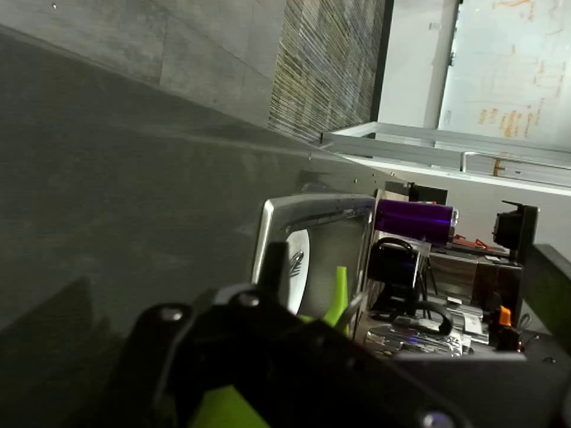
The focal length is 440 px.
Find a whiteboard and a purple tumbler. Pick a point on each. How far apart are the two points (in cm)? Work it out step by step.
Whiteboard: pixel (515, 33), depth ≈ 468.2 cm
Purple tumbler: pixel (423, 222), depth ≈ 87.5 cm
Gap in the image plane ≈ 267.2 cm
Depth gap = 468.2 - 87.5 = 380.7 cm
Straight-line distance = √(gap in the image plane² + depth gap²) = √(267.2² + 380.7²) = 465.1 cm
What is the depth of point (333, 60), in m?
3.27
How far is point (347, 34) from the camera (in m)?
3.56
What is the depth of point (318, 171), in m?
0.46
